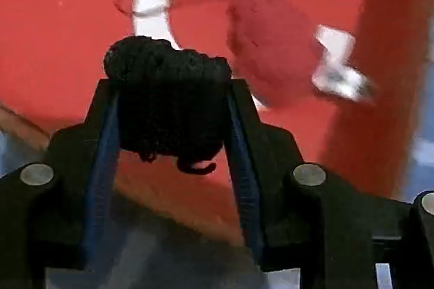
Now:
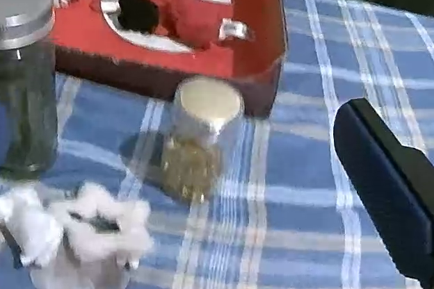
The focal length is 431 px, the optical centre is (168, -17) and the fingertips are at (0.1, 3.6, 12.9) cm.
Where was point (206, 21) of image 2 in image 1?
[291, 67]
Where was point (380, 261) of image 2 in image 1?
out of view
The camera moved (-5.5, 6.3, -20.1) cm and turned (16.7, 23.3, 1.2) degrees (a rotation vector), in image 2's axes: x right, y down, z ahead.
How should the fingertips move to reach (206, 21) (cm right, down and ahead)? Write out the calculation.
In image 1: (291, 67)
Lens distortion: small
Without the rotation = (291, 67) rotated by (-16.7, -23.3, -1.2) degrees = (118, 205)
Parallax in y = 205 - 21 = 184 px
Pixels from centre = 205 - (-17) = 222 px
Depth = (focal length × move down - pixels from centre × move ahead) / parallax = (431 × 6.3 - 222 × (-20.1)) / 184 = (2715.3 - (-4462.2)) / 184 = 7177.5 / 184 = 39.0 cm
Right of the camera = (x - centre x) × depth / focal length = (206 - 168) × 39.0 / 431 = 3.4 cm
Down from the camera = (y - centre y) × depth / focal length = (21 - (-17)) × 39.0 / 431 = 3.4 cm
From the fingertips = (right, down, depth) - fingertips = (3.4, 3.4, 39.0) - (0.1, 3.6, 12.9) = (3.3, -0.2, 26.1) cm
If I closed now, would that point be between the fingertips? no
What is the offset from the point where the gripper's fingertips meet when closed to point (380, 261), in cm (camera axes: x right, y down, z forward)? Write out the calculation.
In image 1: out of view, so can't triangulate
Estimated depth ≈ 20.8 cm
Right of the camera ≈ 13.6 cm
Down from the camera ≈ 17.9 cm
From the fingertips = (right, down, depth) - fingertips = (13.6, 17.9, 20.8) - (0.1, 3.6, 12.9) = (13.5, 14.3, 7.9) cm
If I closed now, would that point be between the fingertips? no
